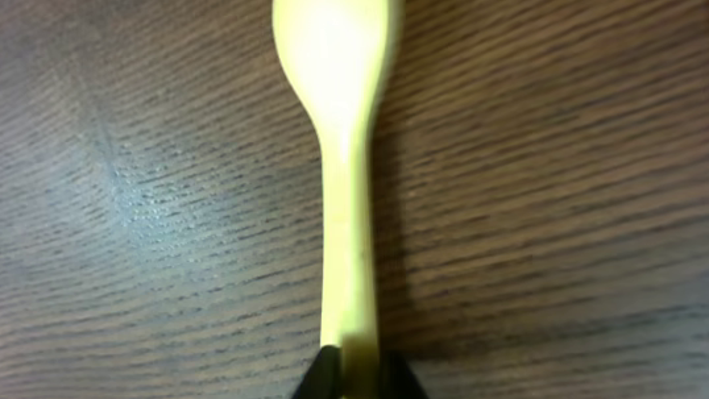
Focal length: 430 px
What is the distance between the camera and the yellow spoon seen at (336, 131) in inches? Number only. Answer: 3.8
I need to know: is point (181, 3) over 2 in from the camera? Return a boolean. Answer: True
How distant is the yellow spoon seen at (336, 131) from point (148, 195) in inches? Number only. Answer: 2.2
